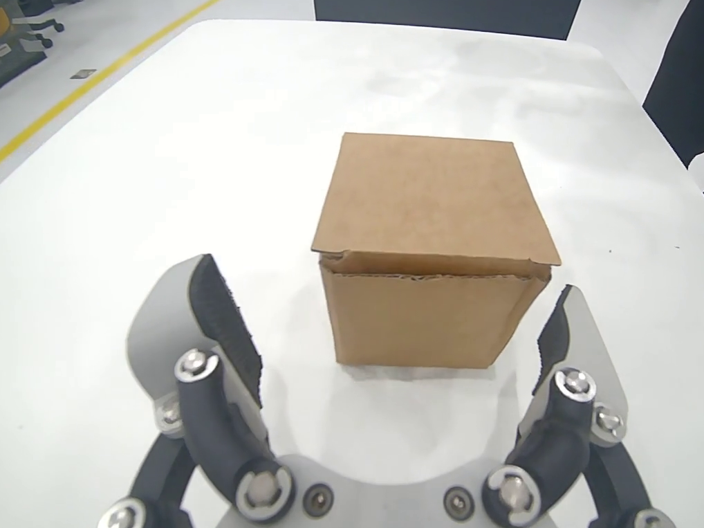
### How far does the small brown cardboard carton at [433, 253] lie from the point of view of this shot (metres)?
0.101 m

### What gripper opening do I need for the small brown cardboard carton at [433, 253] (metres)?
0.080 m

